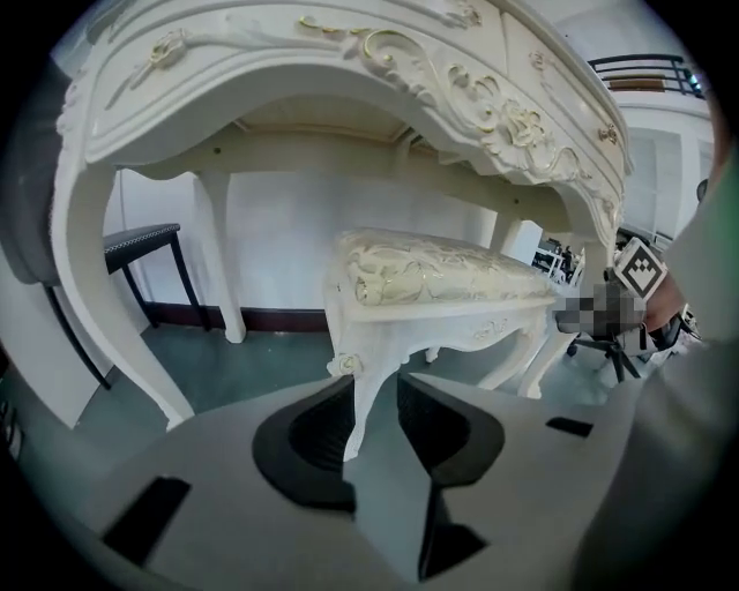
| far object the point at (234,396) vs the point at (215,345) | the point at (215,345) |
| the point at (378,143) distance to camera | 30.7 cm |
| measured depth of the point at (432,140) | 10.9 cm |
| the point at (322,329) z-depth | 62.2 cm |
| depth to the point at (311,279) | 54.1 cm |
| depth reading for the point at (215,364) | 41.1 cm |
